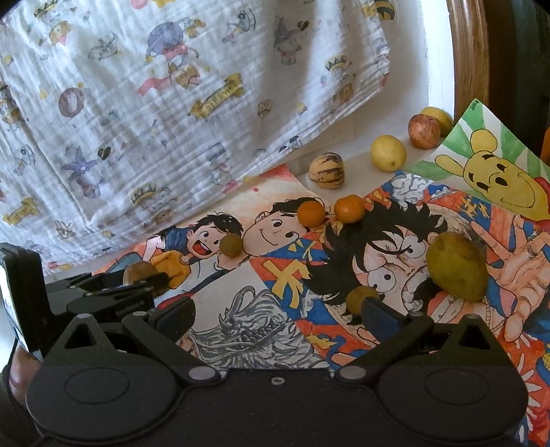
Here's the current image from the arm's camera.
Give me the depth of the spot at <213, 357>. Use cm.
Answer: 21.4 centimeters
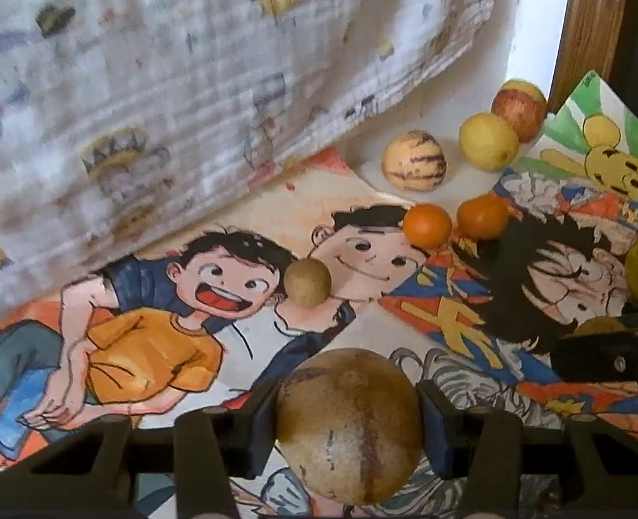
Give me the depth of the spot at <439, 347>. Use cm.
Answer: 23.4 centimeters
